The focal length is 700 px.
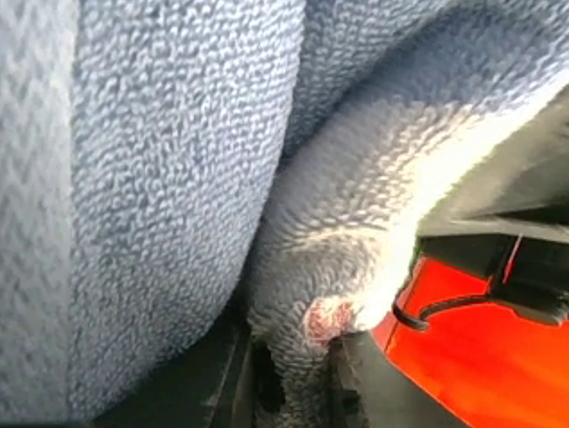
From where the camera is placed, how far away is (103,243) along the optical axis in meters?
0.089

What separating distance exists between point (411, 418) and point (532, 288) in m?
0.457

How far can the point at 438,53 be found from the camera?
0.106 meters

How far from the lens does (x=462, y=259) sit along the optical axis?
533 millimetres

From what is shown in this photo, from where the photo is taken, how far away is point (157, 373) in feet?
0.324

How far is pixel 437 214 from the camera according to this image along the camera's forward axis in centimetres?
12.8

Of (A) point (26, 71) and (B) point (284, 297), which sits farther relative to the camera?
(B) point (284, 297)

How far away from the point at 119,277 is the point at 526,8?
0.068 meters

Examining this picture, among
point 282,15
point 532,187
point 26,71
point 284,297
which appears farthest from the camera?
point 532,187

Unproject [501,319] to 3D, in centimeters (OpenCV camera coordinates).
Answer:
(24.2, 11.7, 77.1)

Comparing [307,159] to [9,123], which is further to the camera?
[307,159]

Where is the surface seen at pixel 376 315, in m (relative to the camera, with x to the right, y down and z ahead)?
(0.016, 0.018, 0.122)

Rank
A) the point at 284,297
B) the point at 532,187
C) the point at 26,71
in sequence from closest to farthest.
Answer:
the point at 26,71
the point at 284,297
the point at 532,187

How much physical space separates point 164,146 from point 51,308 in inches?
0.95

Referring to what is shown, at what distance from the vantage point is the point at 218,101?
9.3 centimetres

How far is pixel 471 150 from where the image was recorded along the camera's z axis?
11.0 centimetres

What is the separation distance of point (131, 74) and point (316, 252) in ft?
0.156

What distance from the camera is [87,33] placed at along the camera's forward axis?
7.4 centimetres

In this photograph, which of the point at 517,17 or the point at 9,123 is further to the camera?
the point at 517,17

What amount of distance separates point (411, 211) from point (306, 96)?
1.02 inches

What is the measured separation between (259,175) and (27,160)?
0.134ft

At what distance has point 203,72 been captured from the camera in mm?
89

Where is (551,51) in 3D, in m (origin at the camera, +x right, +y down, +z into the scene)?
(0.039, -0.023, 0.100)
